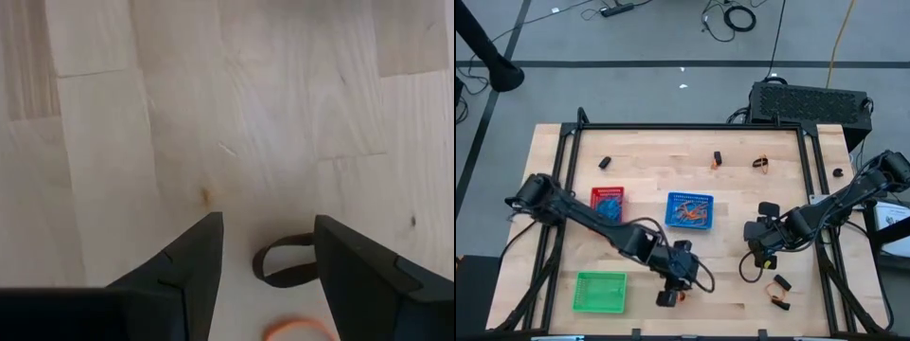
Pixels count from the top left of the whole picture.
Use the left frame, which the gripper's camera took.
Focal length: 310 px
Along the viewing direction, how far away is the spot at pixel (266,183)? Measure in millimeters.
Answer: Roughly 181 millimeters
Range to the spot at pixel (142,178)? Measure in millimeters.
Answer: Roughly 177 millimeters
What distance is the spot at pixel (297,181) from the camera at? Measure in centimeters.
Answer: Roughly 18.2 centimeters
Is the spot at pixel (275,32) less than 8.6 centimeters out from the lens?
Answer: No
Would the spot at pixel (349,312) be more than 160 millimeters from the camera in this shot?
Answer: No
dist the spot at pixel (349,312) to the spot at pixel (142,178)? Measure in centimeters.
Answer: Roughly 13.1 centimeters
